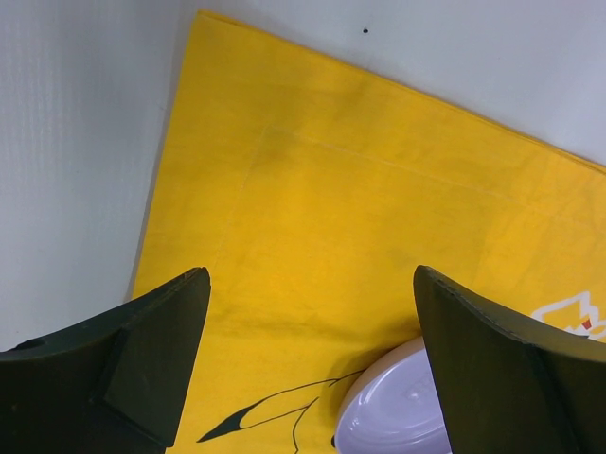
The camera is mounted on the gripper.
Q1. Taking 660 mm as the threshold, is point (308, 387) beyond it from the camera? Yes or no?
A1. no

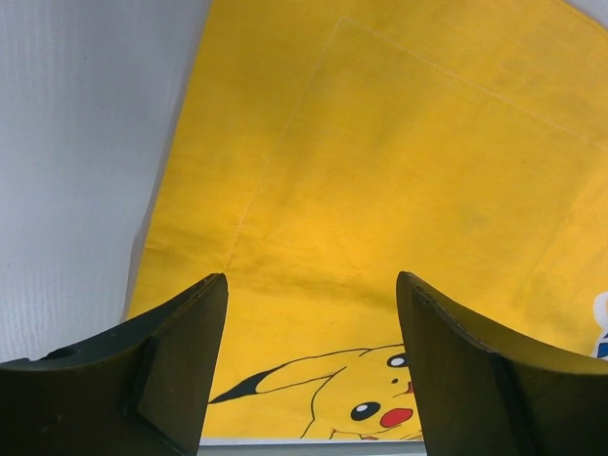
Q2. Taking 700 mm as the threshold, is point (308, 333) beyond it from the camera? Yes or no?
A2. no

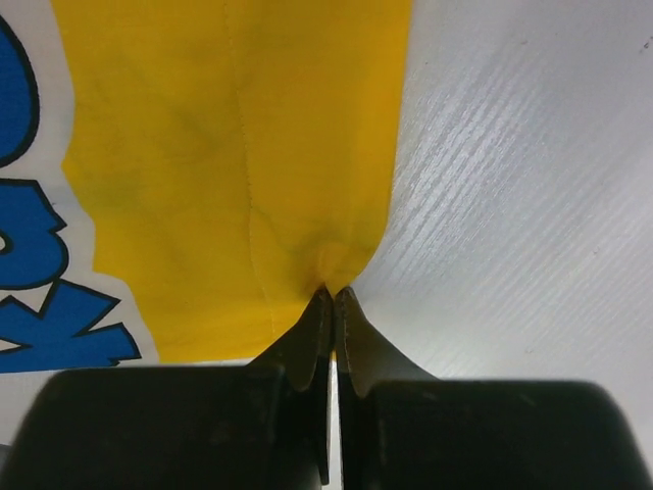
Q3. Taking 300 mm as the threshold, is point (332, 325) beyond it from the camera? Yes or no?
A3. no

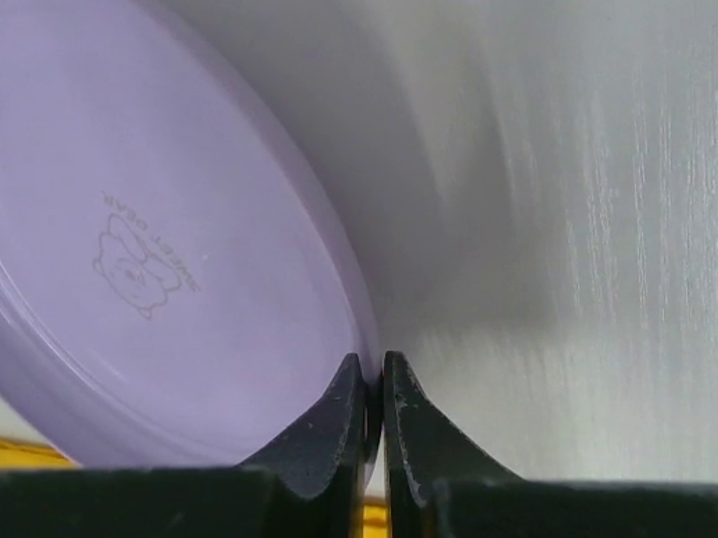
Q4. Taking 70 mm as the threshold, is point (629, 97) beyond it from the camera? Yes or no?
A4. yes

